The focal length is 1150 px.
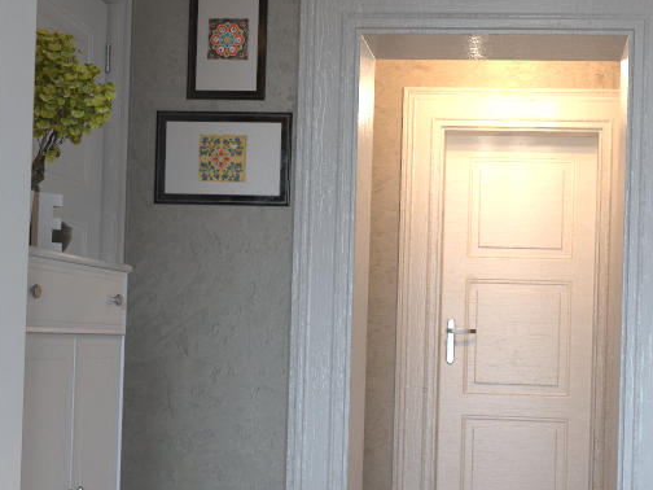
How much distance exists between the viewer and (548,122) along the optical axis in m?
5.74

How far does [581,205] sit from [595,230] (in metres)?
0.15

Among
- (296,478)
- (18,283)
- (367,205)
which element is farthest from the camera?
(367,205)

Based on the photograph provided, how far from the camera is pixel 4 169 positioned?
7.26ft

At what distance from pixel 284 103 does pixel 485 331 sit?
2.21 meters

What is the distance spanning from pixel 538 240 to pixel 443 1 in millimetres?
2127

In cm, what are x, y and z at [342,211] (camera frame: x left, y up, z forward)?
(-6, 11, 403)

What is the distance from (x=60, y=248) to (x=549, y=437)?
12.0 ft

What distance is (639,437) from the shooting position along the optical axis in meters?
3.78

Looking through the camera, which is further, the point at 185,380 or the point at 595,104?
the point at 595,104

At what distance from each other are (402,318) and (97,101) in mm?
3137

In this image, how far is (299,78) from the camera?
4.08 m

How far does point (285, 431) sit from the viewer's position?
402 cm

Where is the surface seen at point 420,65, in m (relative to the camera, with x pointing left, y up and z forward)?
(-0.48, 0.91, 5.88)

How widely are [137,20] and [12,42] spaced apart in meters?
2.03

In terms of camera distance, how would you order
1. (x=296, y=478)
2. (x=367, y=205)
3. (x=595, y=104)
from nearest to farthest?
1. (x=296, y=478)
2. (x=367, y=205)
3. (x=595, y=104)

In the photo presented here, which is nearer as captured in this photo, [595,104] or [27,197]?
[27,197]

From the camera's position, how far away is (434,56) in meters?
4.36

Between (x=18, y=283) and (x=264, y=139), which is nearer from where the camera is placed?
(x=18, y=283)

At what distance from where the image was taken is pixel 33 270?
2.42 metres

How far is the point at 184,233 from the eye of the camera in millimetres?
4138

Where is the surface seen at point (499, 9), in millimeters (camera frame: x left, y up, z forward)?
(-599, 810, 3988)

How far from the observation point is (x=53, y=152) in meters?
2.87
